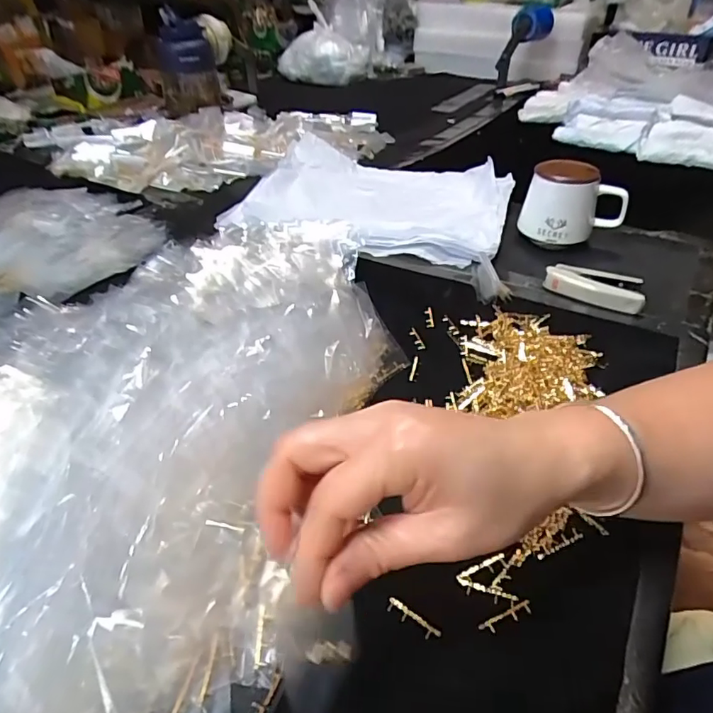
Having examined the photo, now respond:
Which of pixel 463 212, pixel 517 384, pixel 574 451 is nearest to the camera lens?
pixel 574 451

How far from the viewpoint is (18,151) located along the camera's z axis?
3.077 ft

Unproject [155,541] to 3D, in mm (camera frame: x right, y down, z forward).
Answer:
(-114, 104, 283)

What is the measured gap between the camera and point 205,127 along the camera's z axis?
911 mm

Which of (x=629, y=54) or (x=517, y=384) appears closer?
(x=517, y=384)

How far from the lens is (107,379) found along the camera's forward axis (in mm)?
332

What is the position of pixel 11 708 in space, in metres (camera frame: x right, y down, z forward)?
(-0.153, 0.156, 0.222)

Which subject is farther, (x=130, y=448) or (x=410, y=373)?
(x=410, y=373)

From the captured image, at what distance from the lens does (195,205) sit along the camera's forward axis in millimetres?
746

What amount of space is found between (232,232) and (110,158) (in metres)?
0.42

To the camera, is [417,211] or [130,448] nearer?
[130,448]

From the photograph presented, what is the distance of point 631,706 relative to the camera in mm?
250

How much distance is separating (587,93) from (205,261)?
1.05 metres

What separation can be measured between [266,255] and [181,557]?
318 millimetres

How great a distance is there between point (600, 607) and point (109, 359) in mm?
347

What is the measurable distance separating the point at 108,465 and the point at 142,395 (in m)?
0.05

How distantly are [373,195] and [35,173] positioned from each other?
0.54 m

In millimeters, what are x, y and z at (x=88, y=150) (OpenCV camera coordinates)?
(-445, -342, 832)

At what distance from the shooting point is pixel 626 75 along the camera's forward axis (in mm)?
1124

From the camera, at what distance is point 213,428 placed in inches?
12.82

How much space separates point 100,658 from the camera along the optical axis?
0.797ft

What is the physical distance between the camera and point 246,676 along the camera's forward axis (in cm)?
25.9

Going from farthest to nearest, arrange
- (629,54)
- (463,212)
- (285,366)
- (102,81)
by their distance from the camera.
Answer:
1. (102,81)
2. (629,54)
3. (463,212)
4. (285,366)
